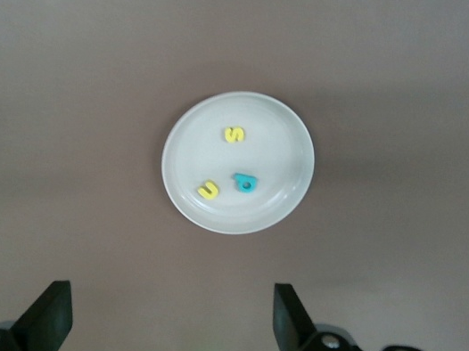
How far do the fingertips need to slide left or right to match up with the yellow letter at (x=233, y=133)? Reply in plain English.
Relative to the jaws, the side-to-side position of the yellow letter at (x=233, y=133) is 2.3 inches to the right.
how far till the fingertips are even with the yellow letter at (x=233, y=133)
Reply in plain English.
Looking down the gripper's axis, the fingertips are behind the yellow letter at (x=233, y=133) by 11.5 inches.
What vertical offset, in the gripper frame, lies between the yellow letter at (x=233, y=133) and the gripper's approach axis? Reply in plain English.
The gripper's vertical error to the yellow letter at (x=233, y=133), expressed in its own frame, is 2.7 inches up.
